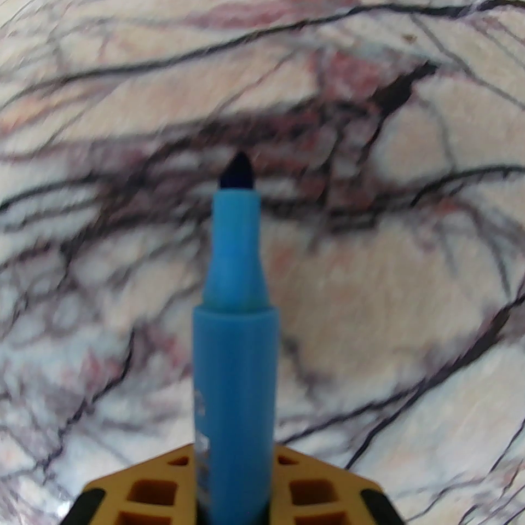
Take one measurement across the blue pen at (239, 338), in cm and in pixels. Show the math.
Real size ≈ 1.3 cm
Edges: (192, 338), (277, 338)
Size in the image = 277 − 192 = 85 px
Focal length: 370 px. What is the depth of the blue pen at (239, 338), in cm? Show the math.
Distance = focal length × real size / size in the image = 370 × 1.3 / 85 = 5.7 cm
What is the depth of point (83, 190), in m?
0.146
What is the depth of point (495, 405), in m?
0.125
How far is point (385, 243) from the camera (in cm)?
13.7
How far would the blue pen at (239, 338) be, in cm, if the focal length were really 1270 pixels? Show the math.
Distance = focal length × real size / size in the image = 1270 × 1.3 / 85 = 19.4 cm
